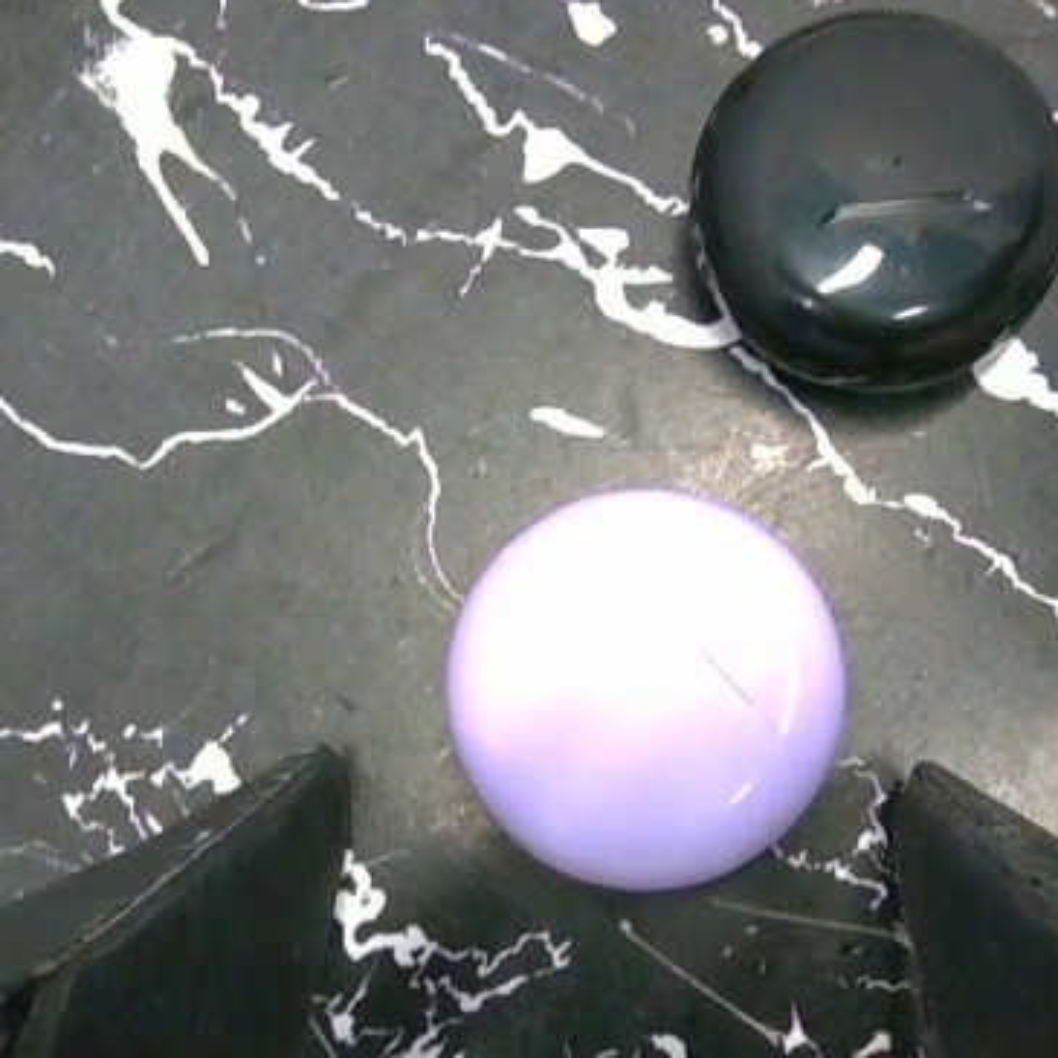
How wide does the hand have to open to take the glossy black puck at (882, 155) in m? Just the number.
0.048

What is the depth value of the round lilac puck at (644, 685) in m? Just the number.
0.133

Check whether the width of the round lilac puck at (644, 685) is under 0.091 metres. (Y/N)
Y

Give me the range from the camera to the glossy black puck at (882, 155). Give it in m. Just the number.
0.138

